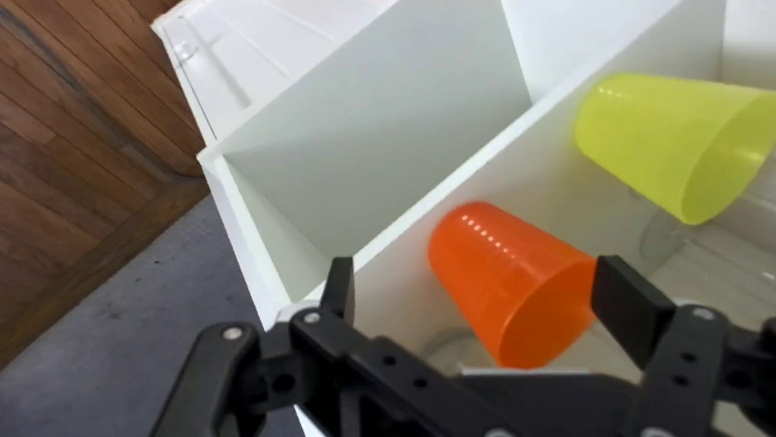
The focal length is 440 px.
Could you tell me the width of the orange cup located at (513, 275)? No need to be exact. 0.07 m.
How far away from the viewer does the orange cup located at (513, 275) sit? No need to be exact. 0.22 m.
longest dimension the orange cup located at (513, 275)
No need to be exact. 0.10 m.
